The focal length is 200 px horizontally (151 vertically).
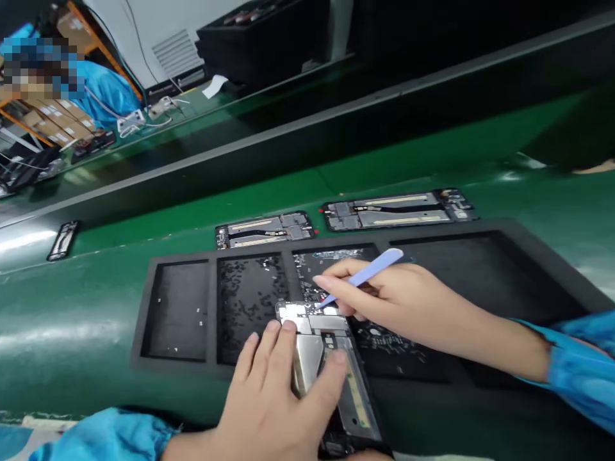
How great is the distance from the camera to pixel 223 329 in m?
0.267

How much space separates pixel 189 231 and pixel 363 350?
35.4 cm

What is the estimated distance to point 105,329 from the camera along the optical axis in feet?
0.820

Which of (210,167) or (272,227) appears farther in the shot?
(210,167)

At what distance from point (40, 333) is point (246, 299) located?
46.0 centimetres

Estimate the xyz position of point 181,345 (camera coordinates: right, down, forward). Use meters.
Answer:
(-0.167, 0.224, 0.248)

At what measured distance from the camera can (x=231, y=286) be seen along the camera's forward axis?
0.304m

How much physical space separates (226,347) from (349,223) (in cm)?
30.4

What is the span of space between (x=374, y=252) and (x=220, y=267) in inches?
8.60

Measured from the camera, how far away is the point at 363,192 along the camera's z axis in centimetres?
42.9

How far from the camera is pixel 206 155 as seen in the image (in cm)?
53.2

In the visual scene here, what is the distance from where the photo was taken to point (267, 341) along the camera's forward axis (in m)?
0.231

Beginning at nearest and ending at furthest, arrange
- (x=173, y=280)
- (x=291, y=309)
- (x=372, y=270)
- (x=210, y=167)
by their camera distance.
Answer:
(x=372, y=270)
(x=291, y=309)
(x=173, y=280)
(x=210, y=167)

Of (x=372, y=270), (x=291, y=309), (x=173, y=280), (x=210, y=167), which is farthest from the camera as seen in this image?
(x=210, y=167)

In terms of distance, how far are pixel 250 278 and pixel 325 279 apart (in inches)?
5.25

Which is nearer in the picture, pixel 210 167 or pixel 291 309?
pixel 291 309

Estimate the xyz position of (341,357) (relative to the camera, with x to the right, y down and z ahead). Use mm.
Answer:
(29, 157, 222)

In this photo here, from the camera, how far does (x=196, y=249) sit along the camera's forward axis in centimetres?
34.2

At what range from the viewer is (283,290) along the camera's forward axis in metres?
0.308

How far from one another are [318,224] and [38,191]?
128.9 centimetres

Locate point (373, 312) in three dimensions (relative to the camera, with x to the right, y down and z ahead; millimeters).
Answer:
(52, 96, 222)

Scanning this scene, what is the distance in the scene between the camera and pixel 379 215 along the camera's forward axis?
392mm
